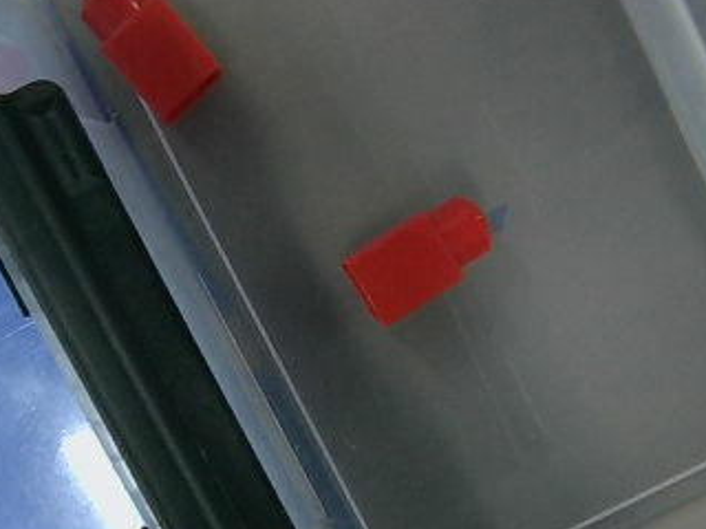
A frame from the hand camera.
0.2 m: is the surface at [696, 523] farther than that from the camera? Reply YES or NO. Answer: YES
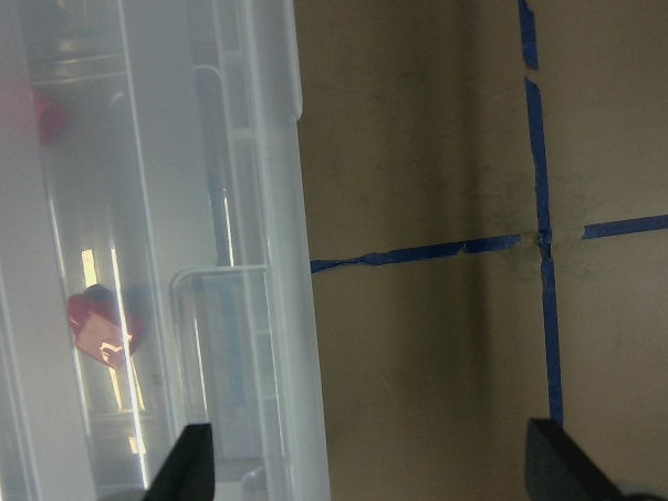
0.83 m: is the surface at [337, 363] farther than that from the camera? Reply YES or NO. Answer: NO
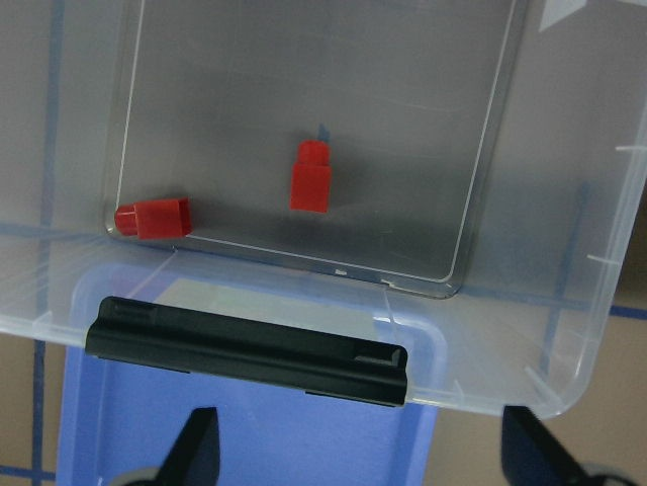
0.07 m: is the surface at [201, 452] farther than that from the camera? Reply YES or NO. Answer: YES
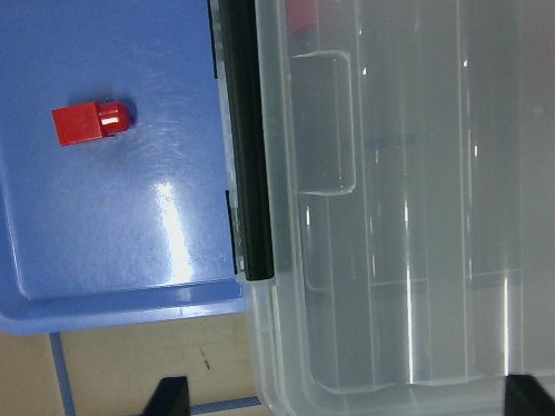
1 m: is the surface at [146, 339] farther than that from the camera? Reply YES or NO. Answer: NO
